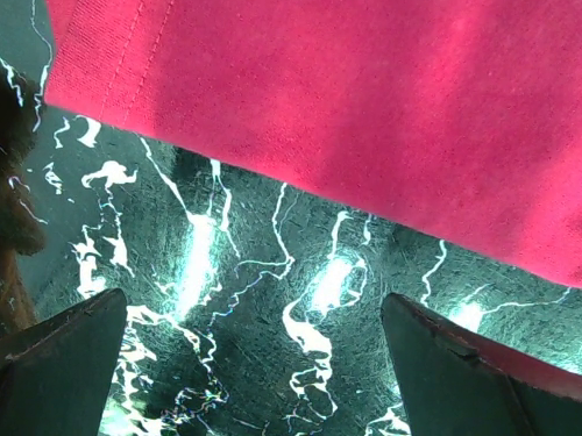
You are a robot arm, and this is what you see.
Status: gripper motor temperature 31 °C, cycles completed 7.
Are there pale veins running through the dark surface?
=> Yes, whitish veins.
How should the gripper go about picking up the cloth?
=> Pinch a loose edge gently and lift it slowly so the fabric doesn't snag or slip.
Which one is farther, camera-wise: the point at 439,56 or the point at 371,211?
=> the point at 371,211
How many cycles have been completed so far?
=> 7 cycles
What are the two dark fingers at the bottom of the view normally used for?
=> Gripping and holding things.
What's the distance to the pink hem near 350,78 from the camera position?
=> 118 mm
